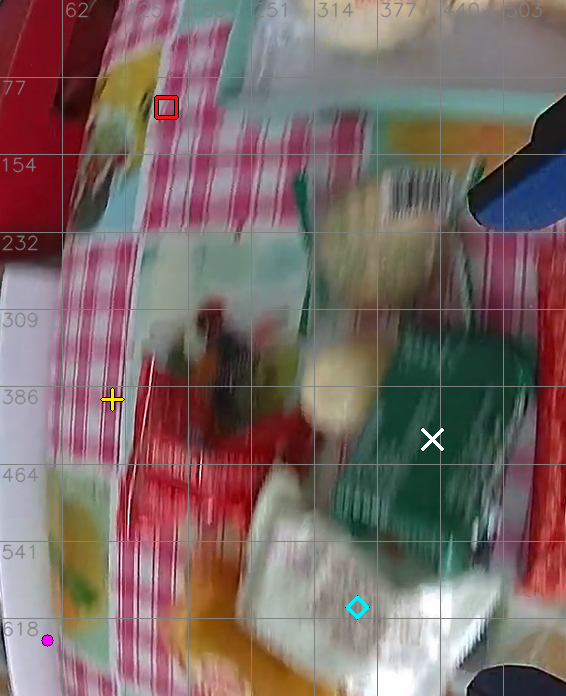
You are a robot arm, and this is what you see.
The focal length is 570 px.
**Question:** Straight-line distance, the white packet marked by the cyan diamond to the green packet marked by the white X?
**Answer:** approx. 58 mm

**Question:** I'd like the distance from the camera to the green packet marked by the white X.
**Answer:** approx. 158 mm

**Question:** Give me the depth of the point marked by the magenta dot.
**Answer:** approx. 340 mm

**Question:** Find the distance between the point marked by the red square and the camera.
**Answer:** approx. 292 mm

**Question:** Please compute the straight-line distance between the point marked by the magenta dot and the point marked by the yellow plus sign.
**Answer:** approx. 195 mm

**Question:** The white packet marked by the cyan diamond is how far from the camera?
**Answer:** approx. 163 mm

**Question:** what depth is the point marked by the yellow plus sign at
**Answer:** approx. 295 mm

